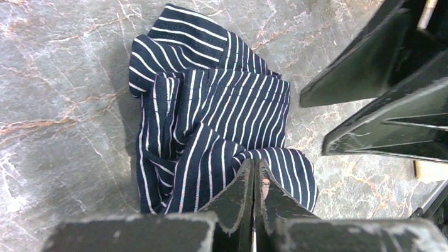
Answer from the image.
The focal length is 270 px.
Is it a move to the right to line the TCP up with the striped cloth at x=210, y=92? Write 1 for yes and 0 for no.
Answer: 0
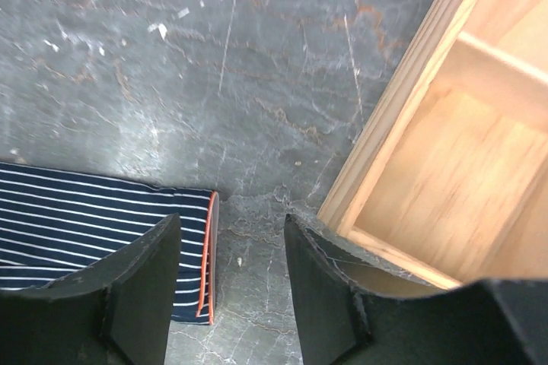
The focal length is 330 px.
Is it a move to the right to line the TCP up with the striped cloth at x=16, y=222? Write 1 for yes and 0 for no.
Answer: 0
